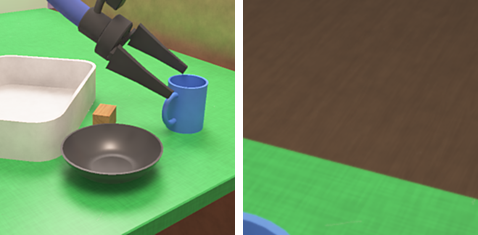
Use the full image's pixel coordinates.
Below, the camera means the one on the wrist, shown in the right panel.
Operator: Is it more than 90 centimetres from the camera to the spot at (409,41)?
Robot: yes
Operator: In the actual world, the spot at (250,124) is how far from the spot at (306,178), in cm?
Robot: 147 centimetres
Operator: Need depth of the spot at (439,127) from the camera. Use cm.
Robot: 173 centimetres
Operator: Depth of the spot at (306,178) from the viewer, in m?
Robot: 0.34 metres
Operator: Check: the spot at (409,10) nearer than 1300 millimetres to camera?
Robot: no
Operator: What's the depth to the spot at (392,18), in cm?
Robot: 233 centimetres
